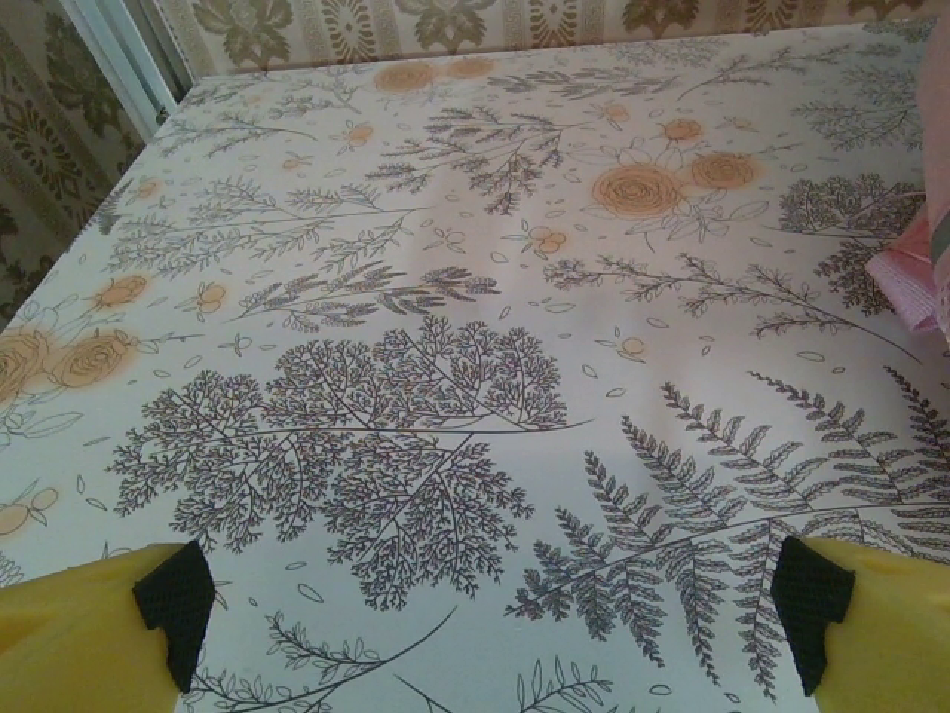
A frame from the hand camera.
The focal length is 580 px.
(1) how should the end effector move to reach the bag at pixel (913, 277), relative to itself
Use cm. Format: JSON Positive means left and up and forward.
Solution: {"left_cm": -13.9, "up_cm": 1.4, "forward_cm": 11.0}
